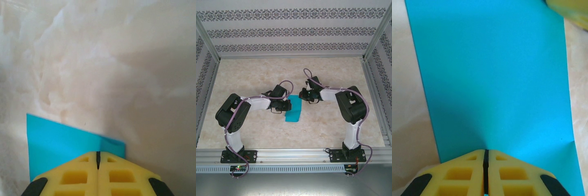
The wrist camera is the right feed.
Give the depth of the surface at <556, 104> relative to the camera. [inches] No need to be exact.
5
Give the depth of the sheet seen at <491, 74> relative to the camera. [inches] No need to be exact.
4
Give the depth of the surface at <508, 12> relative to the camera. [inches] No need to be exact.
4
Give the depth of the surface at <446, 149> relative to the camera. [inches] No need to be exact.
3
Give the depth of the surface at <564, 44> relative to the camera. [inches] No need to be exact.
5
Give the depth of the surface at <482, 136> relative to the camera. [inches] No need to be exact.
4
